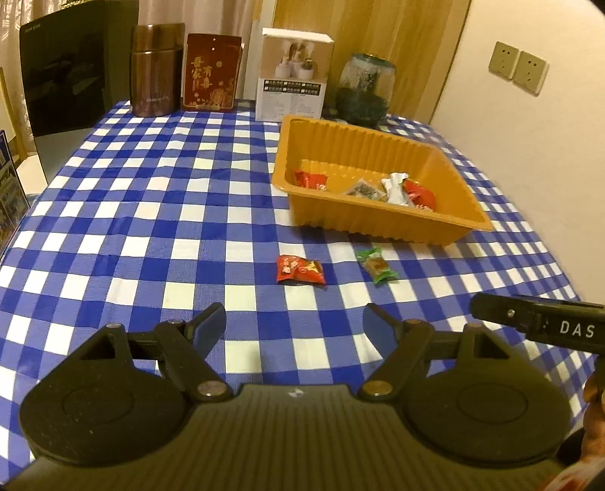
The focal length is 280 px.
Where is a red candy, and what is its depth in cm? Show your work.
Pixel: (300, 270)
Endpoints: (277, 268), (323, 272)
Apparent size = sqrt((323 - 277)^2 + (272 - 268)^2) = 46 px
Real size: about 4.3 cm
Depth = focal length * real size / apparent size = 280 * 4.3 / 46 = 26.2 cm
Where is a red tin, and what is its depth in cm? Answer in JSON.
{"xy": [212, 72], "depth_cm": 45.9}
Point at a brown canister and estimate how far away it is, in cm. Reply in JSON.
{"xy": [155, 70], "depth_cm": 41.2}
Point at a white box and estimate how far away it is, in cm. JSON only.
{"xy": [293, 74], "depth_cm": 46.2}
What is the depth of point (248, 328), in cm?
22.1
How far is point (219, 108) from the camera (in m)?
0.52
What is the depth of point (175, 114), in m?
0.49
